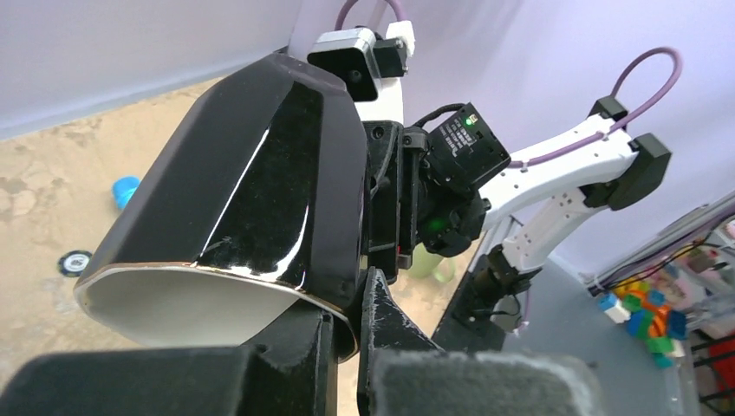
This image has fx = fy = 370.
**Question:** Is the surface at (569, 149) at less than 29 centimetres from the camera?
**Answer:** no

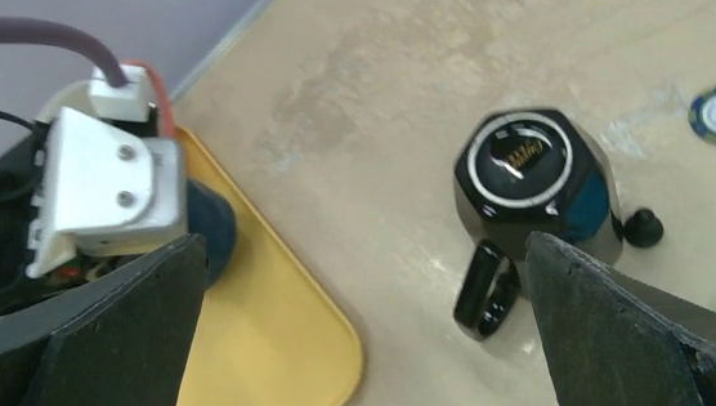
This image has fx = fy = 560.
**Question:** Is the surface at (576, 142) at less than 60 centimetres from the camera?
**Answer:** yes

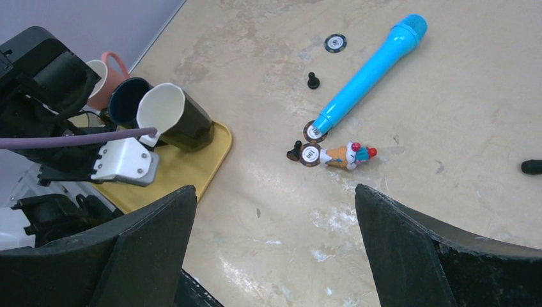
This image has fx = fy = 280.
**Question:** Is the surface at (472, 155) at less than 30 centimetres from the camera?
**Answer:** no

